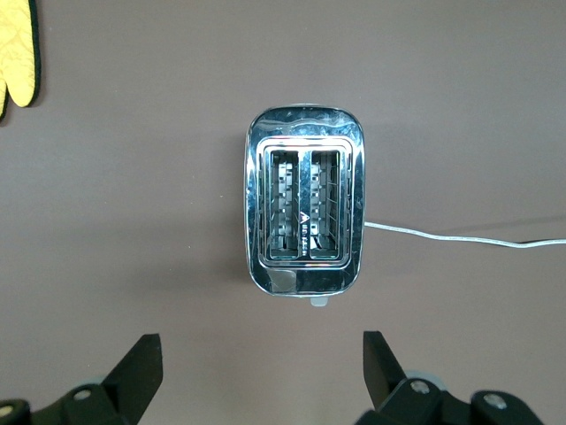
approx. length of the toaster seen at x=302, y=202 (cm) = 24.5
camera-to-mitt seen at x=18, y=53 distance (cm) = 56.2
the toaster seen at x=302, y=202 est. width (cm) = 15.4
true distance the mitt seen at x=18, y=53 to the toaster seen at x=302, y=202 (cm) = 54.2
